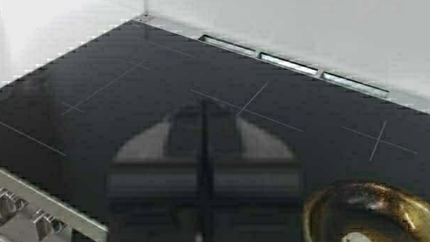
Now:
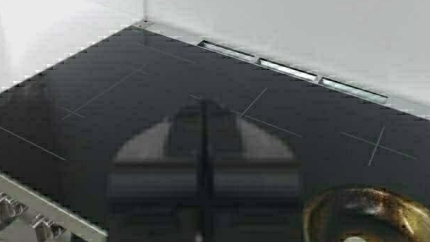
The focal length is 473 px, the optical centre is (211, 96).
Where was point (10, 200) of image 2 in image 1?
[10, 196]
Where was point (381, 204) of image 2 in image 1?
[382, 199]
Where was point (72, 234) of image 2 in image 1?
[73, 229]
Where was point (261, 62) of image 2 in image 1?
[262, 56]
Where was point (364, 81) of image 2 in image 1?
[364, 75]
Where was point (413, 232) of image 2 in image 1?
[414, 227]
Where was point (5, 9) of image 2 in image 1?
[4, 3]
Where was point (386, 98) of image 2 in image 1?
[387, 92]
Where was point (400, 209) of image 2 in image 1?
[401, 204]
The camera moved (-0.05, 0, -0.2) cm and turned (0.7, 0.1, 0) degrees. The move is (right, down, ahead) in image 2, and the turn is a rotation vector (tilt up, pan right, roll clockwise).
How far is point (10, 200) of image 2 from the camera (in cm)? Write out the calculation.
In image 1: (10, 196)
Lens distortion: small
Without the rotation = (10, 196) rotated by (-0.7, -0.1, 0) degrees = (8, 202)
Shift in x = 8 - 10 = -2 px, too small to triangulate
Estimated depth ≈ 72.4 cm
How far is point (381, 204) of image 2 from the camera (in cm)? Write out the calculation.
In image 1: (382, 199)
Lens distortion: small
Without the rotation = (382, 199) rotated by (-0.7, -0.1, 0) degrees = (382, 205)
Shift in x = 382 - 381 = 1 px, too small to triangulate
Estimated depth ≈ 67.5 cm
